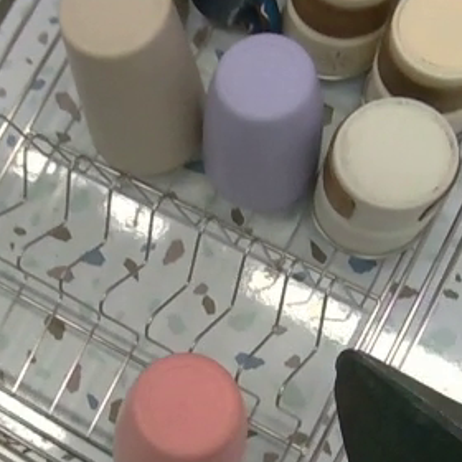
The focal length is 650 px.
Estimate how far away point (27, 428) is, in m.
0.46
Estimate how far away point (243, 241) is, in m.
0.47
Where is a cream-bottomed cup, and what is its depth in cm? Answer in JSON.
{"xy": [390, 167], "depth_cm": 34.1}
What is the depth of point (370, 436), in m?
0.12
